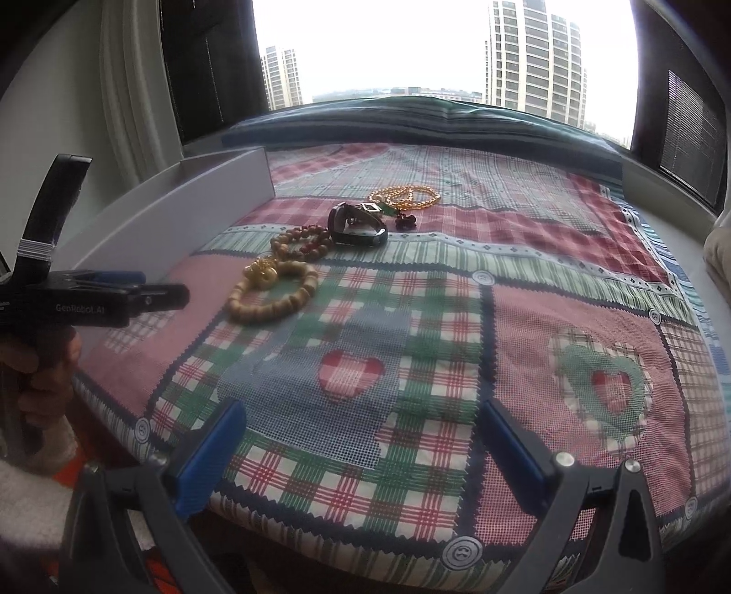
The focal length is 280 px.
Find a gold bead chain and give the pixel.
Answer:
(405, 197)

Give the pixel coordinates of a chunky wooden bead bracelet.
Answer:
[274,293]

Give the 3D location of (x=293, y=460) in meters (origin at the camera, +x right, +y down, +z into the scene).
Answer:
(-0.042, 0.090, 0.155)

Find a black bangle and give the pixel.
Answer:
(359, 226)

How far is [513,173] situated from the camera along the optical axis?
1.595 ft

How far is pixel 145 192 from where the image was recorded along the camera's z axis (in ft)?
1.460

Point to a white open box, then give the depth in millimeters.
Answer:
[183,215], 313 millimeters

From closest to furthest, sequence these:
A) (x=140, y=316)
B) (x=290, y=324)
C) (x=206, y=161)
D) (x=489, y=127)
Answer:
1. (x=290, y=324)
2. (x=140, y=316)
3. (x=206, y=161)
4. (x=489, y=127)

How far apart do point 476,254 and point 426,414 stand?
0.621 feet

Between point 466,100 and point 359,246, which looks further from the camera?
point 466,100

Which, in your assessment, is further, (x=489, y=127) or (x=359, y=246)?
(x=489, y=127)

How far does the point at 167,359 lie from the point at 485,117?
0.769m

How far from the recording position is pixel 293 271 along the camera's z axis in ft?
0.932

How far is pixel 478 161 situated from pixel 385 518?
65.3 cm

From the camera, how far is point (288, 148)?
0.692 metres

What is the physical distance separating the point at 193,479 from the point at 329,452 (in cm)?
10.9

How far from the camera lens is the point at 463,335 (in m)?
0.211

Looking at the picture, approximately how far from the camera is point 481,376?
18.6cm

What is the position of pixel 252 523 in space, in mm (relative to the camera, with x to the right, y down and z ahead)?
(-66, 127, 128)

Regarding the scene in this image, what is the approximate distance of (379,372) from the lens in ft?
0.655

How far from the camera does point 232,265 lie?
1.028 feet
